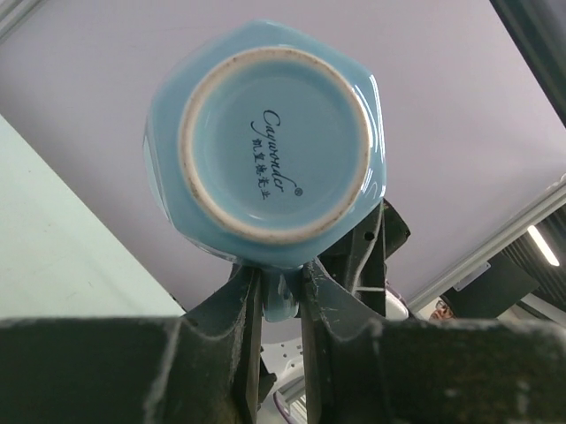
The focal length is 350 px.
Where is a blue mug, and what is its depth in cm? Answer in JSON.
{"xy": [263, 150], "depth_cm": 9.2}
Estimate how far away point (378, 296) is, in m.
0.26
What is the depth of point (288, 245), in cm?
9.2
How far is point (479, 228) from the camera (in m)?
0.82
